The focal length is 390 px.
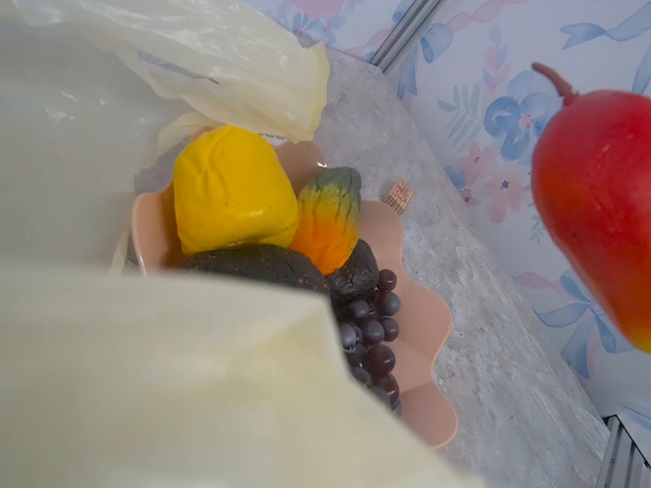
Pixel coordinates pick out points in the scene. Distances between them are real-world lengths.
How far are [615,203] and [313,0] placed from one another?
638 mm

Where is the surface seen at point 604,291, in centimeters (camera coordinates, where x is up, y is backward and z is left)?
(-1.5, -12.8, -9.0)

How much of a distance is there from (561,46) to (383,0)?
0.983 feet

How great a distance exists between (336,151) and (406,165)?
0.511 feet

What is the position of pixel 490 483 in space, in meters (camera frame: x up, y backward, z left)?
(-0.214, -0.361, -0.156)

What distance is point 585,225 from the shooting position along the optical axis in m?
0.119

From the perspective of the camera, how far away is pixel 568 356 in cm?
66.6

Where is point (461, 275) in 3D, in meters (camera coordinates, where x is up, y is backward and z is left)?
(-0.044, -0.550, -0.189)

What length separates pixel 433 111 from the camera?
79.0 cm

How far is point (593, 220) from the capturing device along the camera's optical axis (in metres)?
0.118

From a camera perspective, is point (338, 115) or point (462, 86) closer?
point (338, 115)

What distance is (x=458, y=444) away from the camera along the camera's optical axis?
362mm

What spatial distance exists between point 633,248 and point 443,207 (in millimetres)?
529

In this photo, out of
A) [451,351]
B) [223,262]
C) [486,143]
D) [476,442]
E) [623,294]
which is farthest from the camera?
[486,143]

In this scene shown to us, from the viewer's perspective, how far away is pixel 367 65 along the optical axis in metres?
0.755

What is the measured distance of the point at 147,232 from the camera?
19.7 centimetres

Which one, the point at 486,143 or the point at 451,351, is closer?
the point at 451,351

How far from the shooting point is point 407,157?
0.644 m

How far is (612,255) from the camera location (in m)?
0.119

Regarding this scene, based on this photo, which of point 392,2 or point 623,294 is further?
point 392,2

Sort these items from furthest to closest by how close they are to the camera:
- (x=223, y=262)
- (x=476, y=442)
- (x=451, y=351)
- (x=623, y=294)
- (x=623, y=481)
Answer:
1. (x=623, y=481)
2. (x=451, y=351)
3. (x=476, y=442)
4. (x=223, y=262)
5. (x=623, y=294)

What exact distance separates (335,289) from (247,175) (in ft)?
0.376

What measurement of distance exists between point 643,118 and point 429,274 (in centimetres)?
38.4
